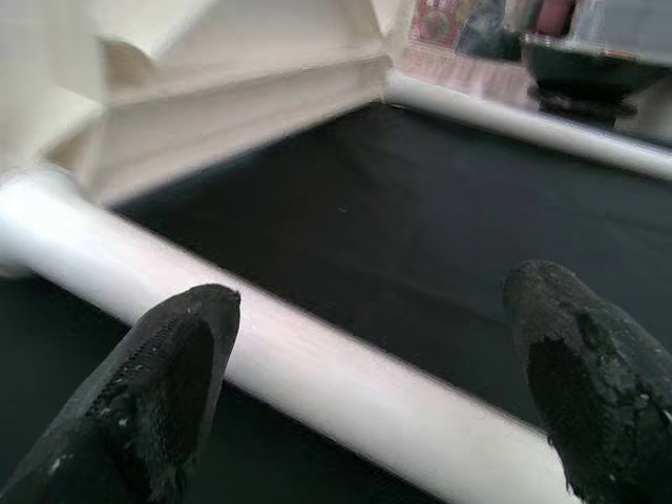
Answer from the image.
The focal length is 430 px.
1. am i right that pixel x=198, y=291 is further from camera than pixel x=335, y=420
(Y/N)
N.
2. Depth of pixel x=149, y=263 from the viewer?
Approx. 6.9 in.
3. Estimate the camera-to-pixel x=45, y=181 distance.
Approx. 7.9 in.
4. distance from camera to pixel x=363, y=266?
Approx. 10.3 in.
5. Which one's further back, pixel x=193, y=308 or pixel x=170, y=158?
Pixel x=170, y=158.
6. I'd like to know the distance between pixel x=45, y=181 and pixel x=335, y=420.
Approx. 6.8 in.
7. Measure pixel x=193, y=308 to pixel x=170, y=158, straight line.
Approx. 8.5 in.
